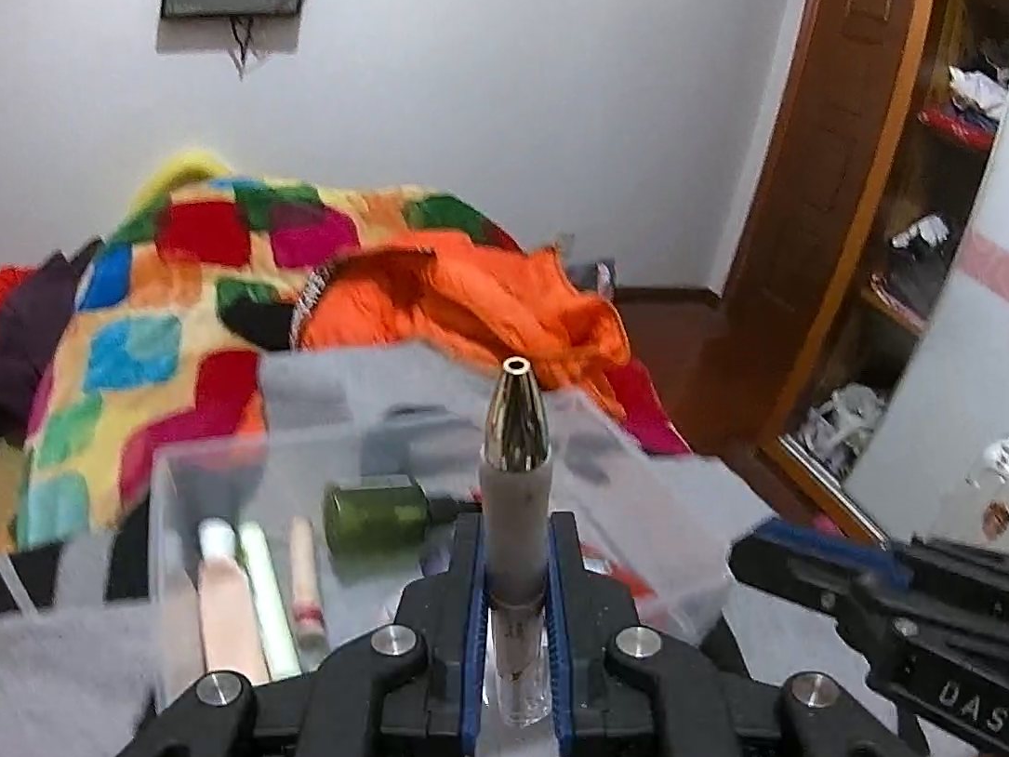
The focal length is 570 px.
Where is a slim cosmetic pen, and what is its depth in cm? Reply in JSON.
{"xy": [515, 494], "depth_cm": 9.2}
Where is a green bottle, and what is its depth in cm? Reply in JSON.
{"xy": [376, 517], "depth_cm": 29.1}
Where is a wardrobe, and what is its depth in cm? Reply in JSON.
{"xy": [938, 205], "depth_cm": 124.4}
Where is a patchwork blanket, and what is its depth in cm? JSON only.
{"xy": [148, 345], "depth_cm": 58.6}
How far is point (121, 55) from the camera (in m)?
1.10
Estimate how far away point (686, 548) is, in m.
0.28
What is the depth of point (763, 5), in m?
1.83
